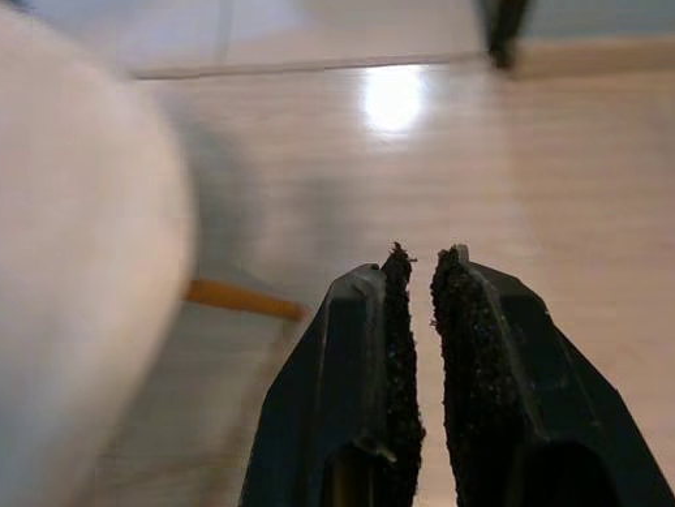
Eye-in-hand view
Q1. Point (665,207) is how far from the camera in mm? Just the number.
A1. 721

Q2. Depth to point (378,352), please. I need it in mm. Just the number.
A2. 69

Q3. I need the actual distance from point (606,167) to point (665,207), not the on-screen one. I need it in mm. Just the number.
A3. 99

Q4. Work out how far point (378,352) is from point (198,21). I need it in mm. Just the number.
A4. 939

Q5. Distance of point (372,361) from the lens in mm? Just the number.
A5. 67

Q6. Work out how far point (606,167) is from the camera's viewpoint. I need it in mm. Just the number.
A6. 737

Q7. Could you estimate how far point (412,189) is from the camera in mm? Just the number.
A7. 749

